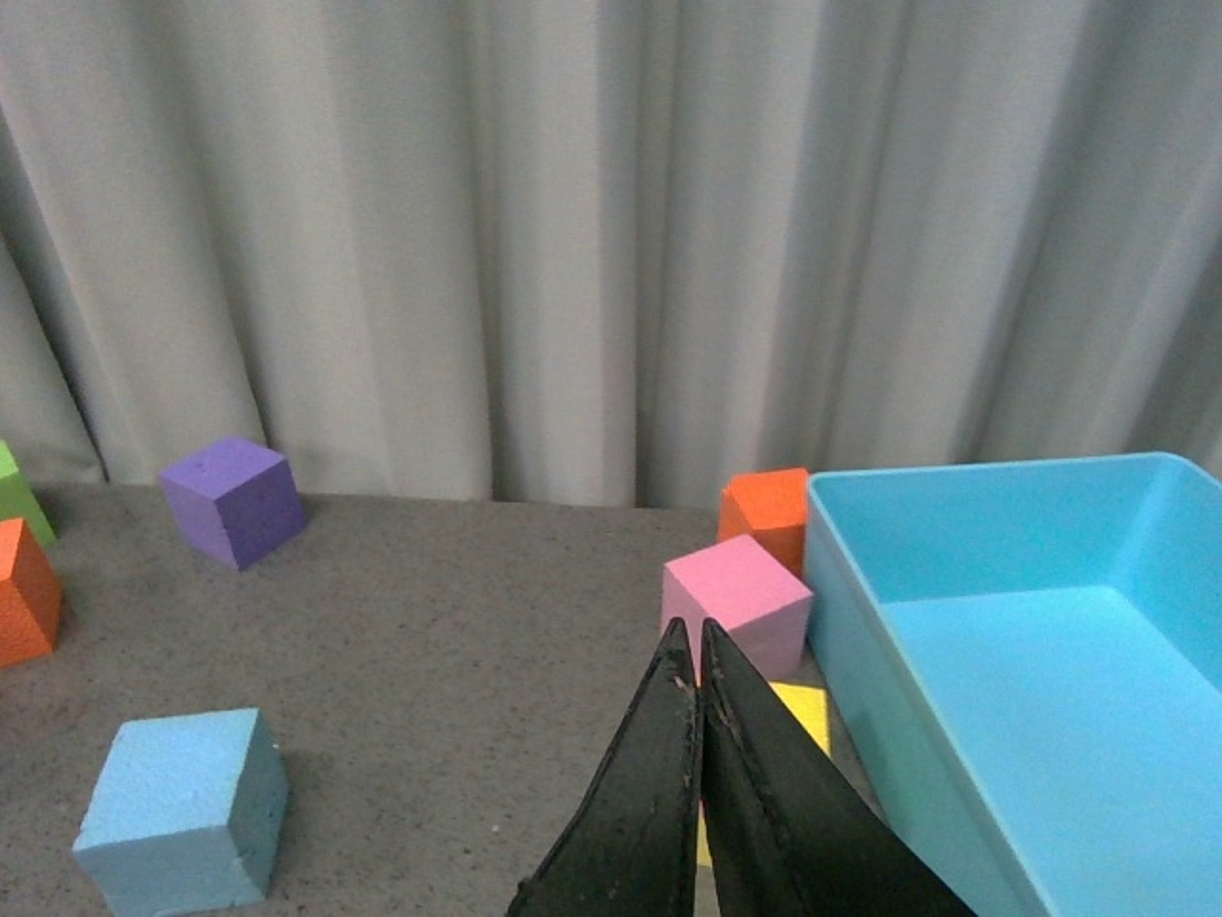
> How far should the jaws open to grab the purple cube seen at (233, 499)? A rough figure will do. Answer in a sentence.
A grasp on the purple cube seen at (233, 499) requires a jaw opening of about 3 inches.
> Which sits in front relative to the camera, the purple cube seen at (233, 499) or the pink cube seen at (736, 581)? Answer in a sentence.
Between the purple cube seen at (233, 499) and the pink cube seen at (736, 581), the one that comes first in depth is the pink cube.
